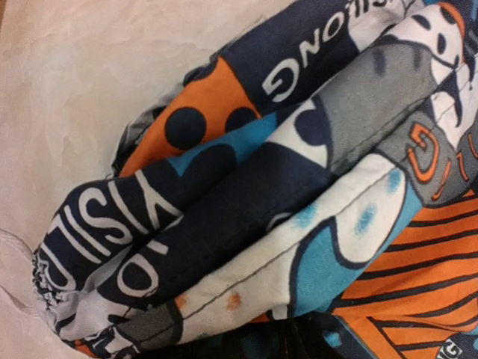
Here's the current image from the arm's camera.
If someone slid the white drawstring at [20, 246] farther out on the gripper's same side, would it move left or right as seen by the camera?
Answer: left
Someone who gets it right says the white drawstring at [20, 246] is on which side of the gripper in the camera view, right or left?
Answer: left
